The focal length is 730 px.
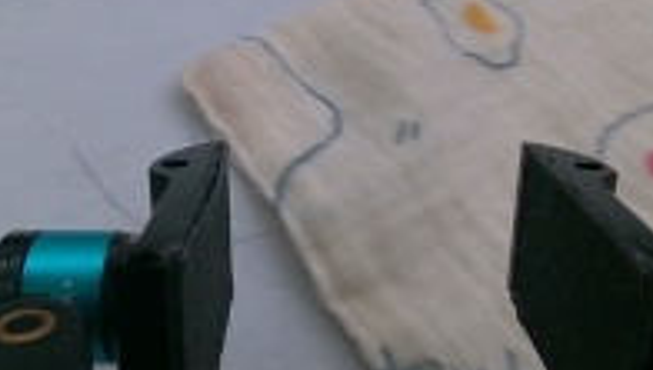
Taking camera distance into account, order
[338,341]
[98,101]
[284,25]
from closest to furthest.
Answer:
[338,341], [98,101], [284,25]

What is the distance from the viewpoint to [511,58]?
17.8cm

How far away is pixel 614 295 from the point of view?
0.079 meters

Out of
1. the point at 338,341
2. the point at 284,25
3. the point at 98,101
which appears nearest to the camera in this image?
the point at 338,341

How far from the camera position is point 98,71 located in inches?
6.28

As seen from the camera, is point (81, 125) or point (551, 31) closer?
point (81, 125)

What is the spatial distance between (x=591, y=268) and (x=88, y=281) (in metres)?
0.056

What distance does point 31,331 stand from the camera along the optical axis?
6.5cm

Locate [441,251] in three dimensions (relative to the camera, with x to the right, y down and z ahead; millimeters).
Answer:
(23, 13, 145)

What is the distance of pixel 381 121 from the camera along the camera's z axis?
0.162 metres

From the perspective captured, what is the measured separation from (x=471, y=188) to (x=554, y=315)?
6.4 centimetres

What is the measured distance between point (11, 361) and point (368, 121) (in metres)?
0.110

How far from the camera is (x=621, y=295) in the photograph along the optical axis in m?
0.077

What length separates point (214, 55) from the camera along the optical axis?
0.167 metres

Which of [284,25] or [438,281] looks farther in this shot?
[284,25]

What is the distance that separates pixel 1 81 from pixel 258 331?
8.0 centimetres

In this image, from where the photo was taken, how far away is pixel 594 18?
191 mm

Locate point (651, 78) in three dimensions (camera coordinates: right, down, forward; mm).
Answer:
(80, -27, 181)

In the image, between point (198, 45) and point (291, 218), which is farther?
point (198, 45)

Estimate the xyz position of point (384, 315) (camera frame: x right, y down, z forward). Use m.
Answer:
(0.011, 0.024, 0.136)

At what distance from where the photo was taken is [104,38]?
0.165 meters

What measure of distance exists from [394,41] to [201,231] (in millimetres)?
109

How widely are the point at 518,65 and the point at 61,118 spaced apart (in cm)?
10.7
